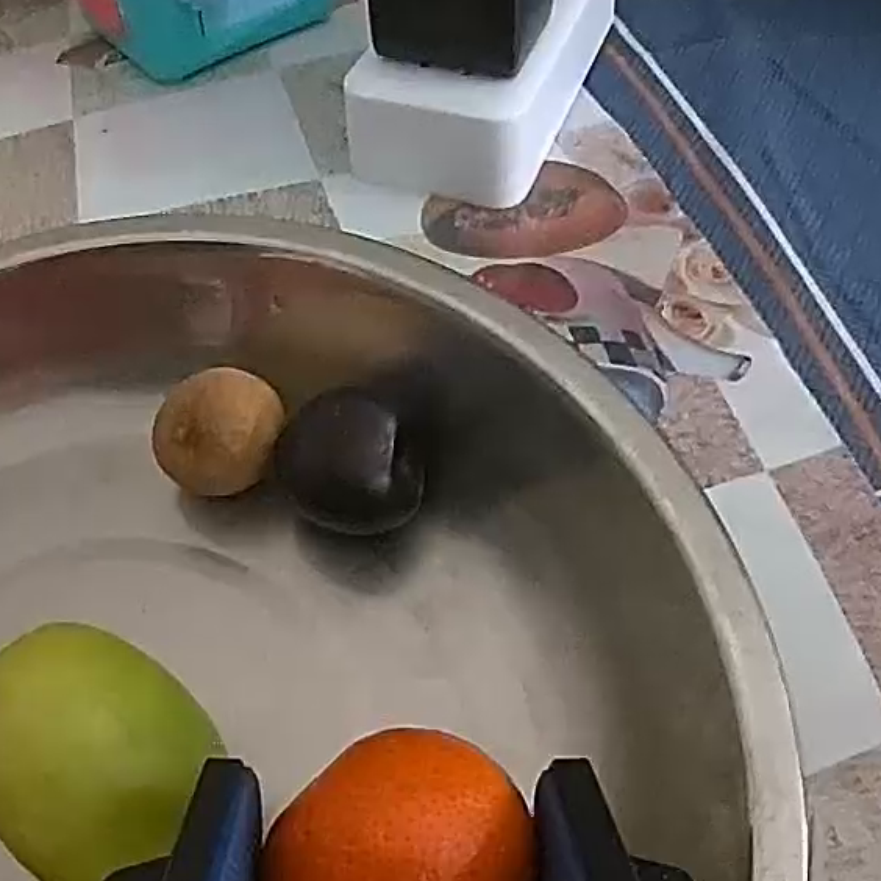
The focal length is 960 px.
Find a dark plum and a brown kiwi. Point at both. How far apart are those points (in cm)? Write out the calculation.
Dark plum: pixel (349, 461), depth ≈ 17.3 cm
Brown kiwi: pixel (214, 433), depth ≈ 17.8 cm
Difference across the image ≈ 2.6 cm
Depth difference = 17.8 - 17.3 = 0.5 cm
Total distance = √(difference across the image² + depth difference²) = √(2.6² + 0.5²) = 2.6 cm
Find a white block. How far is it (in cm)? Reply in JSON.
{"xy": [445, 139], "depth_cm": 22.2}
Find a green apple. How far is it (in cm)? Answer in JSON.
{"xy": [80, 752], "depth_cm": 13.1}
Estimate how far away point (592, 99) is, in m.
0.257
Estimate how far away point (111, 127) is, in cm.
26.4
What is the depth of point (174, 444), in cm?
18.1
